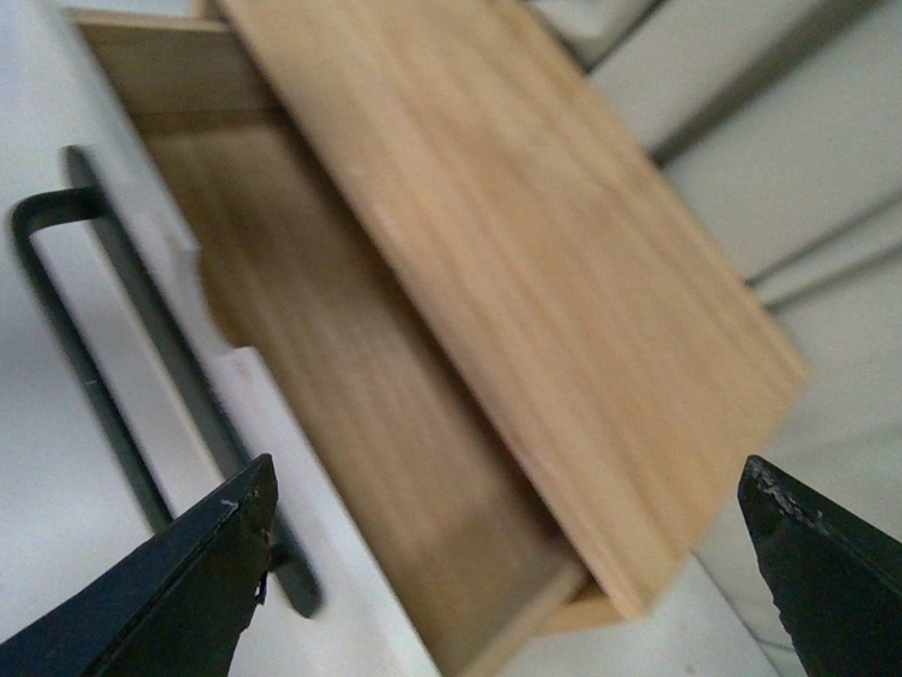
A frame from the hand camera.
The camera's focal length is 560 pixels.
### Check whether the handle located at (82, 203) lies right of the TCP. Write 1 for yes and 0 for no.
0

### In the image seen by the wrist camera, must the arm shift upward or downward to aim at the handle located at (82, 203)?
up

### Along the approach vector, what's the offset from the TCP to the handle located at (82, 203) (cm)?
13.3 centimeters

